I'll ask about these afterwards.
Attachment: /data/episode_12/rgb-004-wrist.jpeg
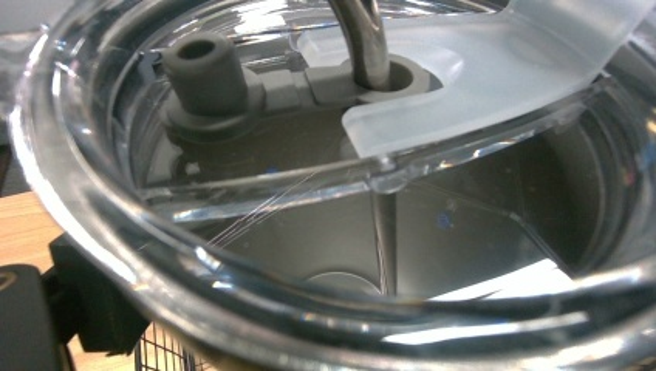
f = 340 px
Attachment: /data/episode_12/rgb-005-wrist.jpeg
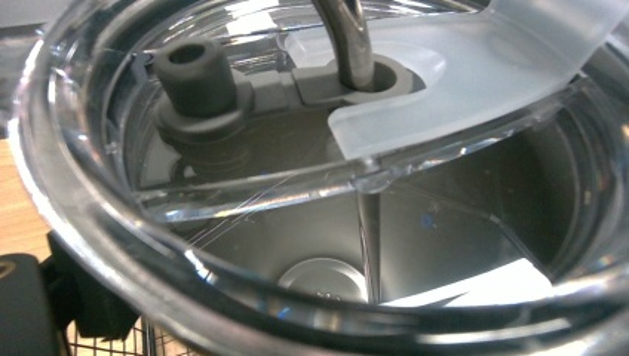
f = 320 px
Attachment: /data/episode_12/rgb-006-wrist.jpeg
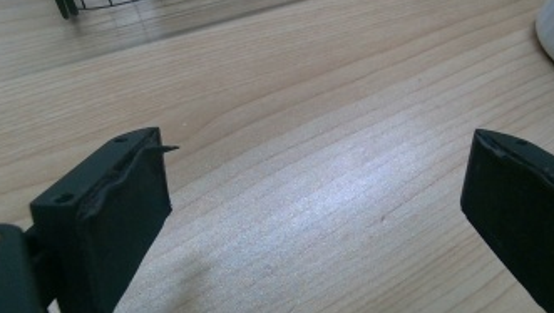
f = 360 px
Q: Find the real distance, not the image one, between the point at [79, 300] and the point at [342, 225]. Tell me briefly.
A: Straight line: 0.098 meters.
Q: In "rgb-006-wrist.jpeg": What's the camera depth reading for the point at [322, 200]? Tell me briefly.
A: Estimated at 0.150 meters.
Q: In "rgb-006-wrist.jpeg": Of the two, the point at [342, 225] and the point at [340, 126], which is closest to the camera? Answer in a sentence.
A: The nearer one is the point at [342, 225].
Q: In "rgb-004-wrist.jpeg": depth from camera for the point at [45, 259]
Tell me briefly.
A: About 0.277 meters from the camera.
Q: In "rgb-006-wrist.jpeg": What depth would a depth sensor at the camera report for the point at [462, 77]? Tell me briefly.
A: Estimated at 0.193 meters.
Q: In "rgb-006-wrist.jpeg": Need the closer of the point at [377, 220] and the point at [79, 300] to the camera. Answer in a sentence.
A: The point at [79, 300] is the nearer one.
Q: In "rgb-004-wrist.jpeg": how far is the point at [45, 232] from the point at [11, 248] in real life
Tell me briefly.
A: Somewhere around 0.025 meters.
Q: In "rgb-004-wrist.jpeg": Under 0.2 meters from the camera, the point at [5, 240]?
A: no
